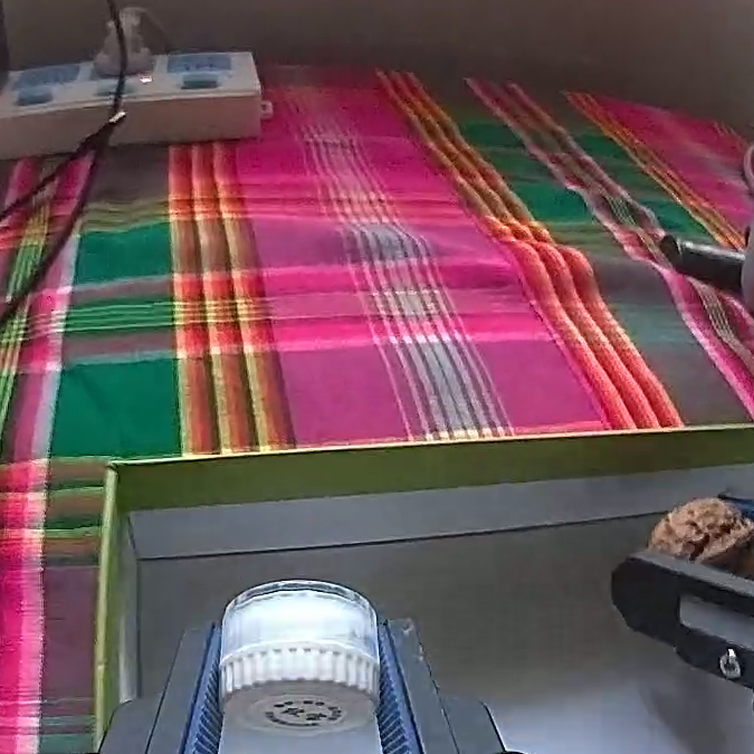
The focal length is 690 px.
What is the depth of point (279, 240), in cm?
24.7
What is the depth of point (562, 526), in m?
0.169
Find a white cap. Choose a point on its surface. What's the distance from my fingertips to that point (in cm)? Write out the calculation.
Where the fingertips would meet: at (296, 645), depth ~ 13.1 cm
White cap: at (299, 646), depth ~ 10.4 cm
Forward = object depth - fingertip depth = 10.4 - 13.1 = -2.7 cm
Right of the fingertips ~ 0.1 cm
Down from the fingertips ~ -0.7 cm
Distance = sqrt(forward**2 + right**2 + down**2) = sqrt((-2.7)**2 + 0.1**2 + (-0.7)**2) = 2.8 cm
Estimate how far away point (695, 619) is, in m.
0.113
